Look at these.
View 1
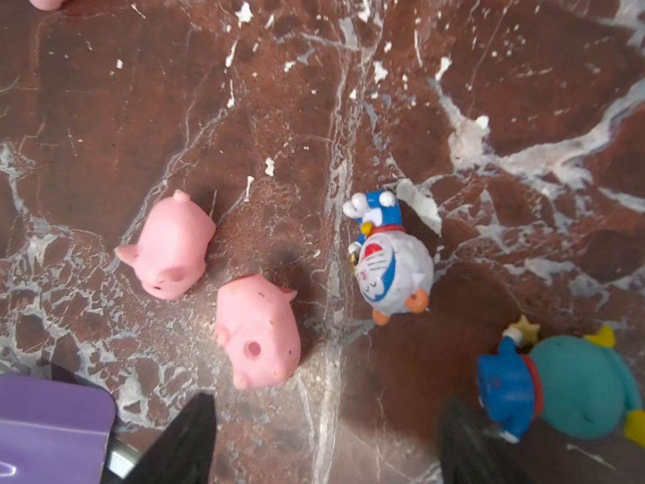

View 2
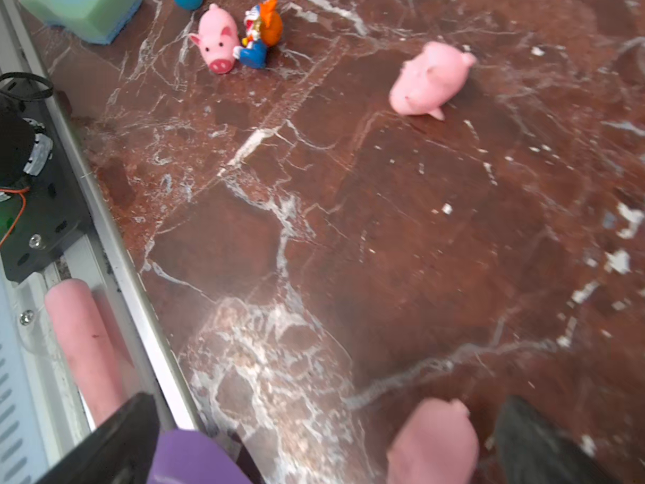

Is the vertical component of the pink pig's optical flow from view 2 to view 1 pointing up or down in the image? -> down
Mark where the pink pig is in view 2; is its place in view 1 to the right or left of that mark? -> left
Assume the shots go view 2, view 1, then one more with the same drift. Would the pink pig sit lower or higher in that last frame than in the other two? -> lower
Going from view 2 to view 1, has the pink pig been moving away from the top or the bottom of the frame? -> the top
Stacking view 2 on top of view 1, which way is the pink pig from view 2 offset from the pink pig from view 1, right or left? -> right
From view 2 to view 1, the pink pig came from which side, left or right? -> right
